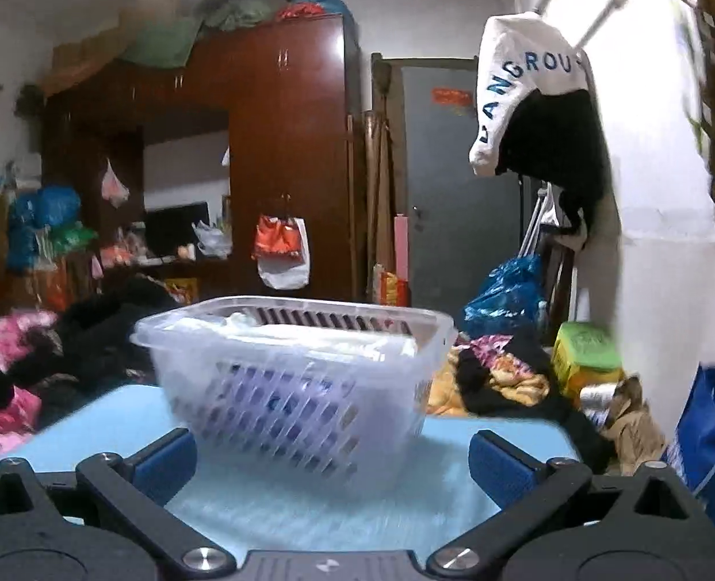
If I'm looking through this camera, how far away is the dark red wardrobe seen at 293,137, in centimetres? 251.1
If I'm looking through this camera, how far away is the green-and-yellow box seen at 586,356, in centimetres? 108.8
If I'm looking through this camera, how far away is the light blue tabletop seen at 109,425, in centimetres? 42.7
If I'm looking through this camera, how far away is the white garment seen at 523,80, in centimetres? 116.2
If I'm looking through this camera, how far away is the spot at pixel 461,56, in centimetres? 272.2
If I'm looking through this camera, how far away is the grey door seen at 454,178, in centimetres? 268.2
